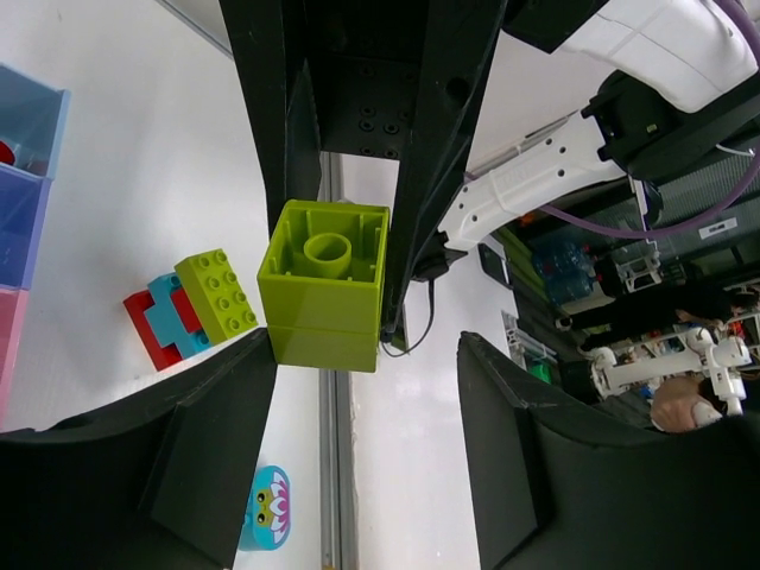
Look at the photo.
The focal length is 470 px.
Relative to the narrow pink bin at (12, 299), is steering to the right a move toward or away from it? Away from.
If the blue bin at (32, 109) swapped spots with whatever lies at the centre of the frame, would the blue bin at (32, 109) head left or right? Right.
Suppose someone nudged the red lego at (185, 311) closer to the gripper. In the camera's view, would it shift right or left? Right.
